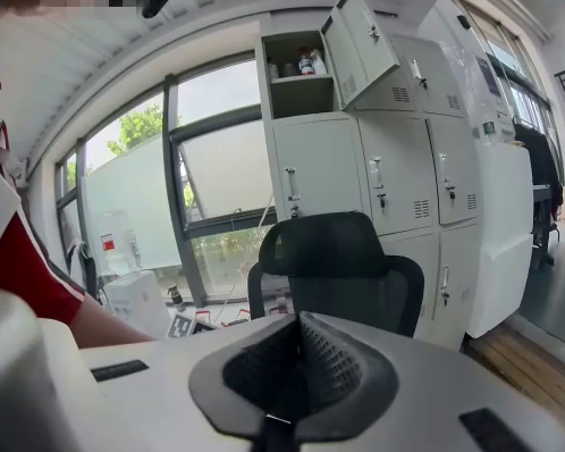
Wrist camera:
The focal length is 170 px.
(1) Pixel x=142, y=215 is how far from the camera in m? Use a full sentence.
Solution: The camera's distance to pixel x=142, y=215 comes out to 1.42 metres.
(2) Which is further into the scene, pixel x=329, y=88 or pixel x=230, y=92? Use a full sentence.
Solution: Comparing pixel x=230, y=92 and pixel x=329, y=88, the more distant object is pixel x=230, y=92.
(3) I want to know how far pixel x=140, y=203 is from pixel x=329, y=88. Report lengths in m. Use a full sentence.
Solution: The estimated distance from pixel x=329, y=88 to pixel x=140, y=203 is 1.80 metres.
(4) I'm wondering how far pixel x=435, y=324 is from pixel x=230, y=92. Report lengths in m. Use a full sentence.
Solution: The segment joining pixel x=230, y=92 and pixel x=435, y=324 has a length of 2.14 metres.
